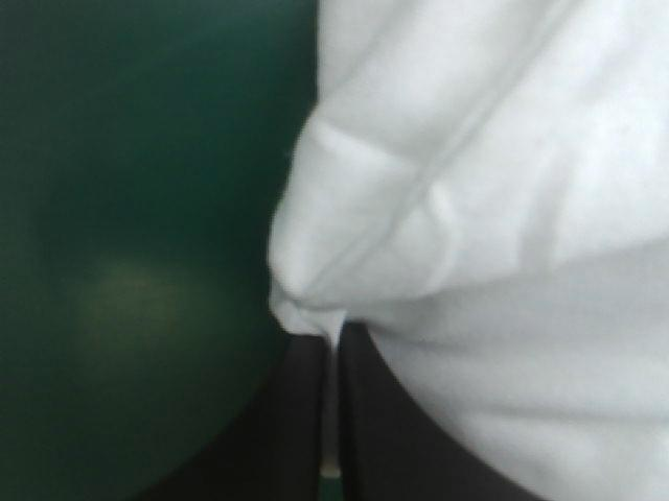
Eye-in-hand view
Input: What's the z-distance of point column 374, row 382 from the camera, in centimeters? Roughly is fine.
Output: 9
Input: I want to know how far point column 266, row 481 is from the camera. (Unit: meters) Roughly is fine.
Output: 0.06
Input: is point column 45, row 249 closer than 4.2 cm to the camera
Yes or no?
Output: no
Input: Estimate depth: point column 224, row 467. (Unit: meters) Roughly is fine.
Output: 0.07
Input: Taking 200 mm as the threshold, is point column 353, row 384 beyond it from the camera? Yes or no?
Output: no
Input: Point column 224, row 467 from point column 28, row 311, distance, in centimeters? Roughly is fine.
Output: 7
